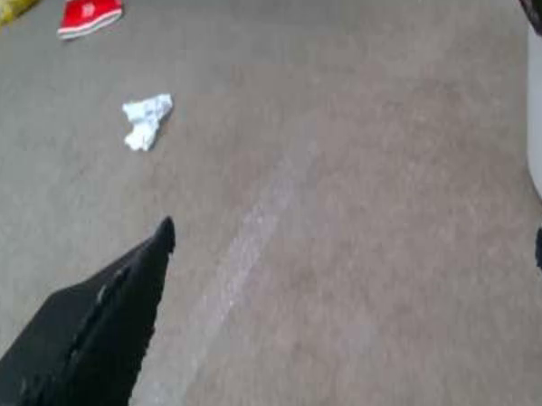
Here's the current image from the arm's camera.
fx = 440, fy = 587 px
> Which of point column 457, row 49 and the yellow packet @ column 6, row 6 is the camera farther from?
The yellow packet @ column 6, row 6
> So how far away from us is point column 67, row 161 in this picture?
~84.2 cm
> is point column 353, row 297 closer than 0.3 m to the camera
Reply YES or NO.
NO
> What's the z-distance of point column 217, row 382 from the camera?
~48.2 cm
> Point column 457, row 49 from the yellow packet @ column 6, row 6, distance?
~130.2 cm
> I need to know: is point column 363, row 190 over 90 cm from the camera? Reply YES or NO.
NO
